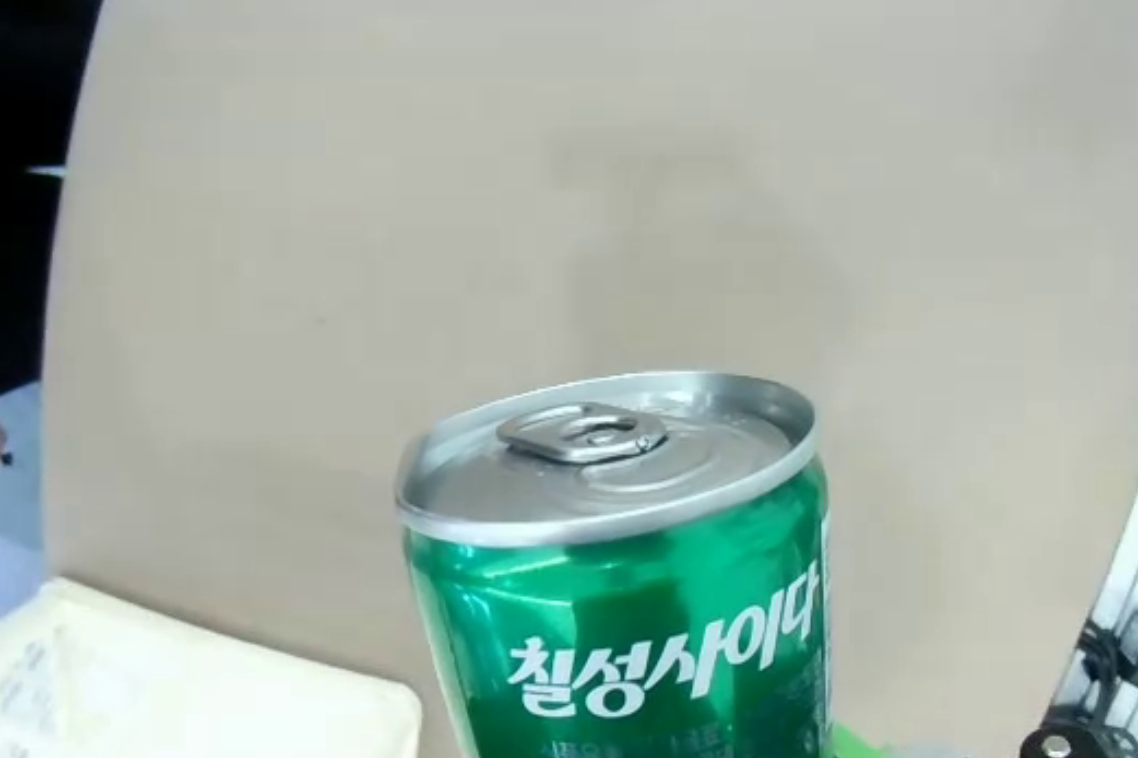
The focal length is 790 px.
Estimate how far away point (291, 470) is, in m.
0.38
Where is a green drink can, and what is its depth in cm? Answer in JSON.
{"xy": [617, 536], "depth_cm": 8.4}
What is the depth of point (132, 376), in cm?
36.8
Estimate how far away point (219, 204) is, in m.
0.34
